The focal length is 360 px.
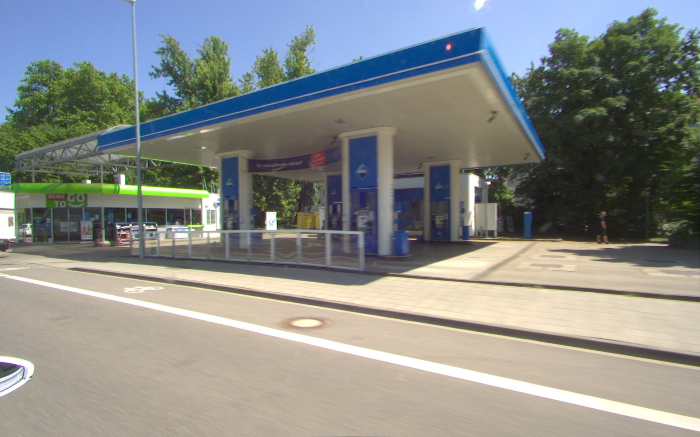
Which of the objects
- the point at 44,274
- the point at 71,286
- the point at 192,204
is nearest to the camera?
the point at 71,286

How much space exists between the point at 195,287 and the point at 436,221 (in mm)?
15412

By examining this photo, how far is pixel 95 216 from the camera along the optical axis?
82.3 ft

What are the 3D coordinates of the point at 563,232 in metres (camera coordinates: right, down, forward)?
(16.64, 0.56, 27.95)

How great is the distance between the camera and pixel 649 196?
25.5 meters

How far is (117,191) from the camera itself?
2483 cm

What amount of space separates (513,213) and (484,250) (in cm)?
1449

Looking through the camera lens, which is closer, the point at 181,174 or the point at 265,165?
the point at 265,165

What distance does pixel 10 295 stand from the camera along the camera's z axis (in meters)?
8.10

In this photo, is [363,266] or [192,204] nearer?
[363,266]

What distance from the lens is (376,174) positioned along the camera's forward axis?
13.3 meters

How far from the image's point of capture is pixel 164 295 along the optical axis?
26.0 feet

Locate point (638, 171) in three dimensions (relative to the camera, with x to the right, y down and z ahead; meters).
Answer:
(18.39, -3.31, 22.86)

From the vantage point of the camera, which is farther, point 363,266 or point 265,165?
point 265,165

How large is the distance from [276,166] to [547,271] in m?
11.6

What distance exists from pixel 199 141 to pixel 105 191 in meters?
13.5

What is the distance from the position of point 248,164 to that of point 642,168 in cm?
2411

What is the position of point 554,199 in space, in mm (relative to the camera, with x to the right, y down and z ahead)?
(16405, -1980, 28761)

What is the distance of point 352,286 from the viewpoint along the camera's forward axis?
8090mm

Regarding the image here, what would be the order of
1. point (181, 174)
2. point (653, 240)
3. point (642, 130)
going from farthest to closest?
1. point (181, 174)
2. point (642, 130)
3. point (653, 240)

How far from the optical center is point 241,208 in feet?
57.0

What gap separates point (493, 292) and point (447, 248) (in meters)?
11.6

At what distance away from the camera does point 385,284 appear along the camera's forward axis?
8.19 meters
